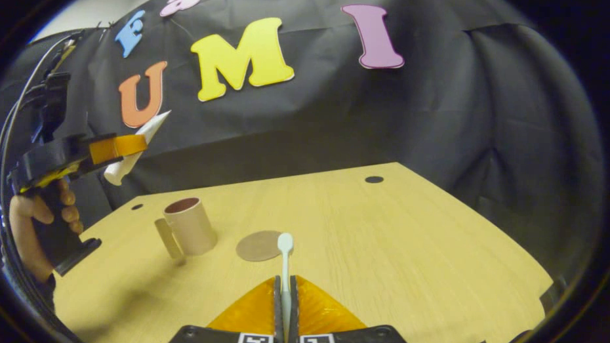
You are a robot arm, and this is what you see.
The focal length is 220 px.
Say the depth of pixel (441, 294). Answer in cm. Roughly 17.1 cm
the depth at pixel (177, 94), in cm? Roughly 67.2 cm
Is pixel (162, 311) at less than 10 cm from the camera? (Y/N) N
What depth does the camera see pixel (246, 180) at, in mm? Roughly 759 mm
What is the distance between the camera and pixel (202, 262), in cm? Roughly 30.1 cm
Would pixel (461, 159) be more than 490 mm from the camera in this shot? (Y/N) Y
